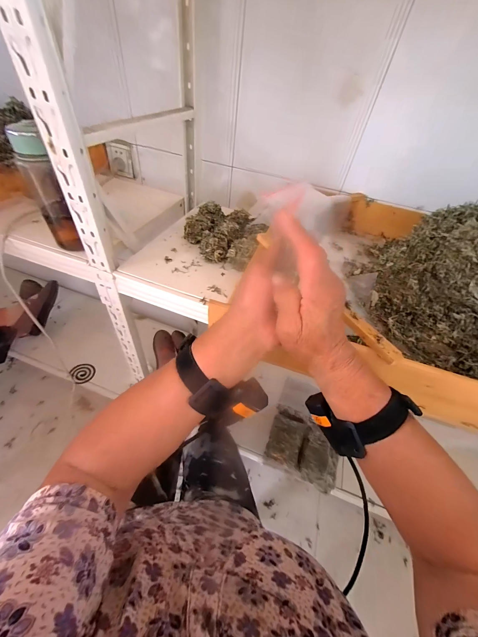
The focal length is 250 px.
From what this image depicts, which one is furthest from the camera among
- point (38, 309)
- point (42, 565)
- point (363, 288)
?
point (38, 309)

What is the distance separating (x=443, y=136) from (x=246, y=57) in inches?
18.99

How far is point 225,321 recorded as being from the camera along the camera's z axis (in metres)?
0.245

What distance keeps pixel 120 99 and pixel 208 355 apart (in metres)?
0.740

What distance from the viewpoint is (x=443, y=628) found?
181 millimetres

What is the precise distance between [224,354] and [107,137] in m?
0.397

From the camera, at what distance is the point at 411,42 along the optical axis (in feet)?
1.768

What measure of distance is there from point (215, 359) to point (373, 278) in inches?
15.72

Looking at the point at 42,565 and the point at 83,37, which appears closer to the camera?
the point at 42,565

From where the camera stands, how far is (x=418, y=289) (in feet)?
1.410

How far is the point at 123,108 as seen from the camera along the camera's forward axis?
632mm

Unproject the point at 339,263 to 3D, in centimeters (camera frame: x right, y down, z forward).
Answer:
(22.0, -12.0, 54.9)

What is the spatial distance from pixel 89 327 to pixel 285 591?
128.8 centimetres

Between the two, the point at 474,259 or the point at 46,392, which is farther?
the point at 46,392

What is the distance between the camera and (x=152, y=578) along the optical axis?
0.671ft

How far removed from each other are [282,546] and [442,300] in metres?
0.443

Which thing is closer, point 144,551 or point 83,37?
point 144,551

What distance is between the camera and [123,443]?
9.24 inches

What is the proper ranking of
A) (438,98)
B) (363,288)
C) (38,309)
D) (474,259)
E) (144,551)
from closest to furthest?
(144,551), (474,259), (363,288), (438,98), (38,309)

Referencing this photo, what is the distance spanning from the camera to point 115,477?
231 mm

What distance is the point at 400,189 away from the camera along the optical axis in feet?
2.235

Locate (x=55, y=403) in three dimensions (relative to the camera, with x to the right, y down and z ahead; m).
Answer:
(-0.731, 0.340, 0.999)

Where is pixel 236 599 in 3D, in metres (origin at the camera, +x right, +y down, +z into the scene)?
(-0.002, 0.235, 0.210)
